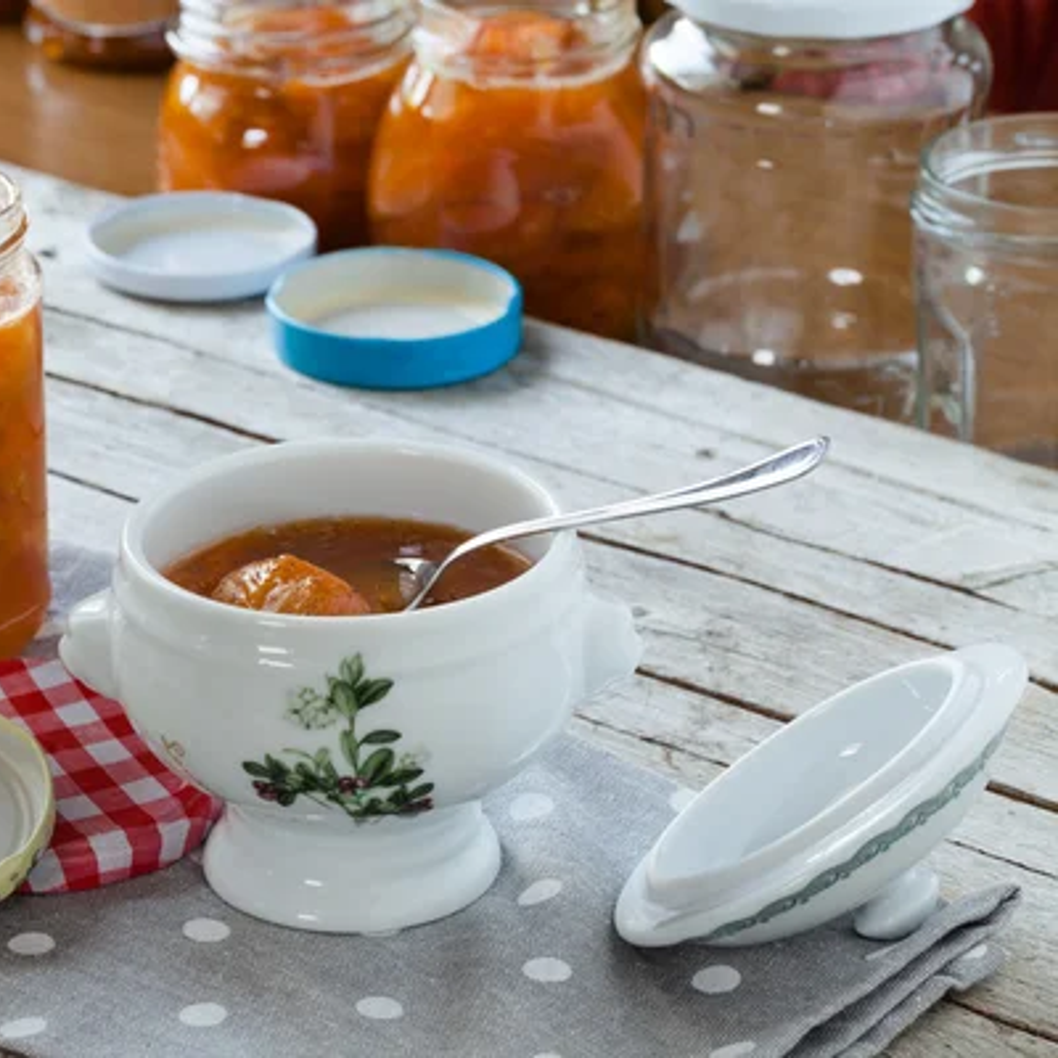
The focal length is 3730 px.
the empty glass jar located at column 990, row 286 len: 10.2 centimeters
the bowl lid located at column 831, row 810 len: 10.7 centimeters
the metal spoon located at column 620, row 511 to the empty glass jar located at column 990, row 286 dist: 33.2 centimeters
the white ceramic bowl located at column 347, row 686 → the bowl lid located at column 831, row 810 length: 11.1 centimeters
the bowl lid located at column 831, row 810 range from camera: 82.3 centimeters
